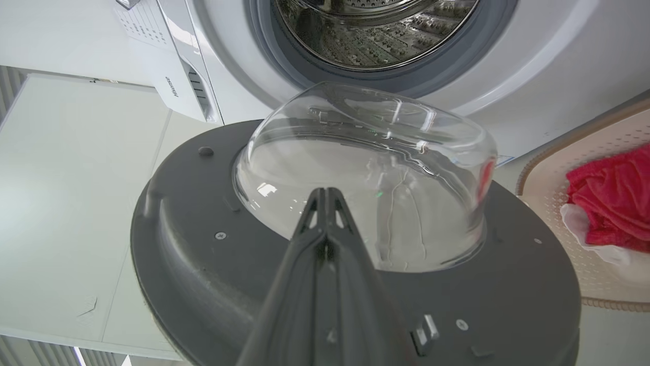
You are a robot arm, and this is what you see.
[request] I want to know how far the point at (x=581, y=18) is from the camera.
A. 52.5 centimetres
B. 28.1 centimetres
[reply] B. 28.1 centimetres
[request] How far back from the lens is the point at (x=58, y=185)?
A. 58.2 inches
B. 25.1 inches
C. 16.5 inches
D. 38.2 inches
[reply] D. 38.2 inches
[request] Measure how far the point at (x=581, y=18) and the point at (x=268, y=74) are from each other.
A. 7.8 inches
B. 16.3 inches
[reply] B. 16.3 inches
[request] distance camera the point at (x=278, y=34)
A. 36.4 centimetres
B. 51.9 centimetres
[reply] A. 36.4 centimetres
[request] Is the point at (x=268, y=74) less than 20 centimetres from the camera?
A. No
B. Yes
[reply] A. No
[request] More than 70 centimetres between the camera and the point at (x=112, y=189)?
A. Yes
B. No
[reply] A. Yes
